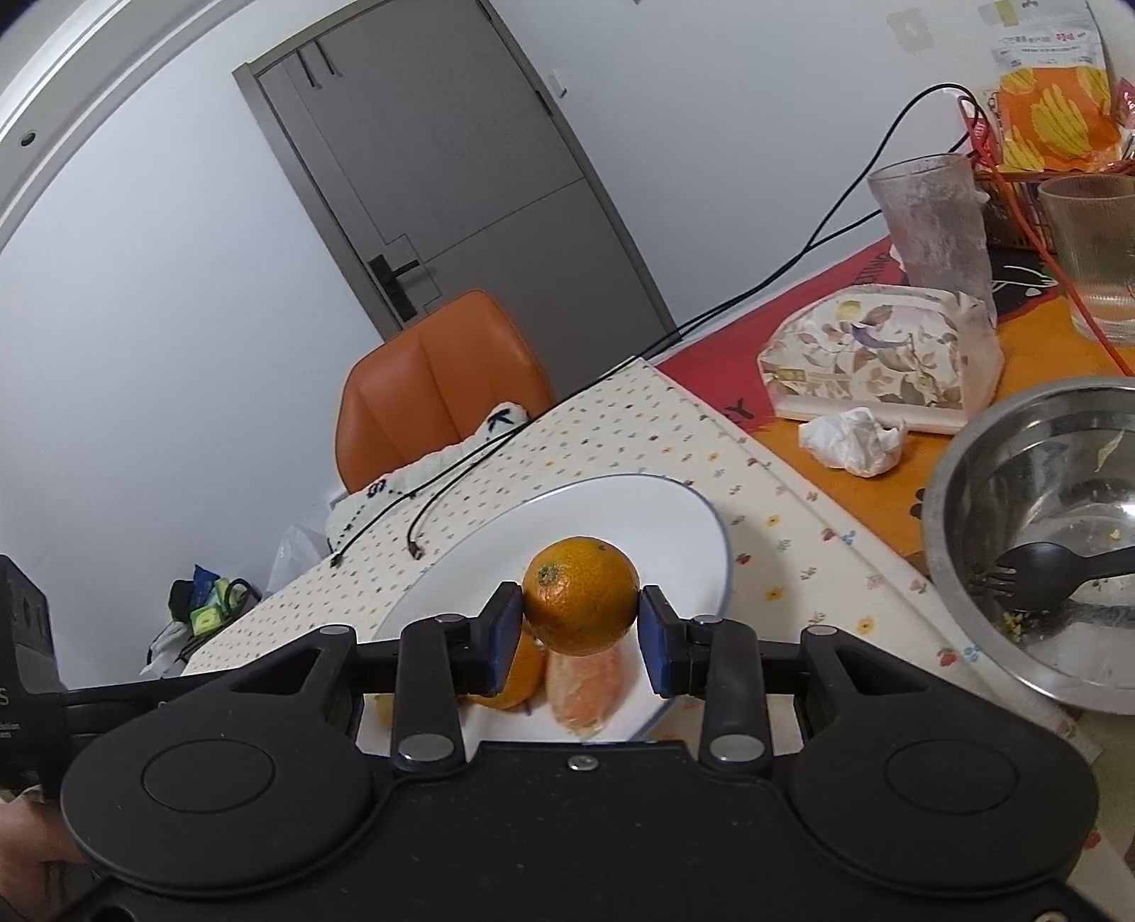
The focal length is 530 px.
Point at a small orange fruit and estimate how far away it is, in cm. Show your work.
Location: (581, 584)
Edge pixels: (580, 537), (580, 655)
Apparent size = 655 − 537 = 118 px
Physical size ≈ 3.1 cm
Depth = focal length × physical size ÷ apparent size = 530 × 3.1 ÷ 118 = 13.9 cm
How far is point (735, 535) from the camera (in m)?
0.263
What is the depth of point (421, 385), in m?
0.960
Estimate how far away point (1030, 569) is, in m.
0.143
